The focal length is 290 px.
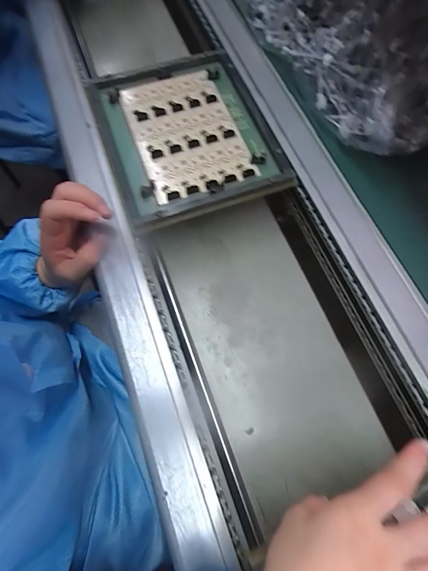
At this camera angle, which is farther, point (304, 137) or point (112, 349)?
point (112, 349)

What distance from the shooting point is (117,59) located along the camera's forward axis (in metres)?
0.799

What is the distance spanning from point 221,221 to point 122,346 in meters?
0.261

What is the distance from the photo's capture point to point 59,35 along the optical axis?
419 millimetres

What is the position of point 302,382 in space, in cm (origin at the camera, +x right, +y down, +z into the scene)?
(11.8, 12.9, 38.9)

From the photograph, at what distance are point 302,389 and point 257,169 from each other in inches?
11.37

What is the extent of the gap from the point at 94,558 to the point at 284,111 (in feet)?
2.157

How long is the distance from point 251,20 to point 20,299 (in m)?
0.515

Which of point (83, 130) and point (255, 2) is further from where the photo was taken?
point (255, 2)

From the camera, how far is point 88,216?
26.6 cm

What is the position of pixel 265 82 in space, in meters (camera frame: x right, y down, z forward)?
(0.072, -0.282, 0.408)

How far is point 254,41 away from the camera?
0.450 m

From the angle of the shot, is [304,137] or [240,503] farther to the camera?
[304,137]

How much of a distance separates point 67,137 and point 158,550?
1.892ft

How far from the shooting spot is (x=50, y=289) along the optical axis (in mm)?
363

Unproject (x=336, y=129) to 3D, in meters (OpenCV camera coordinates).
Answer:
(0.159, -0.202, 0.380)

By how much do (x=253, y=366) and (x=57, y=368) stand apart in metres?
0.236

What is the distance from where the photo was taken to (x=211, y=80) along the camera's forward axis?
41.5 cm

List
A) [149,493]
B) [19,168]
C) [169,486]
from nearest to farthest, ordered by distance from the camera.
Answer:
[169,486] → [149,493] → [19,168]

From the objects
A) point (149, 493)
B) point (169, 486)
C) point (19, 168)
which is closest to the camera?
point (169, 486)

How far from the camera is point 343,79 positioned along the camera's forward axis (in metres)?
0.393

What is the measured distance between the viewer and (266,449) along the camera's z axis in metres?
0.357

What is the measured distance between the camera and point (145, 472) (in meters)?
0.441
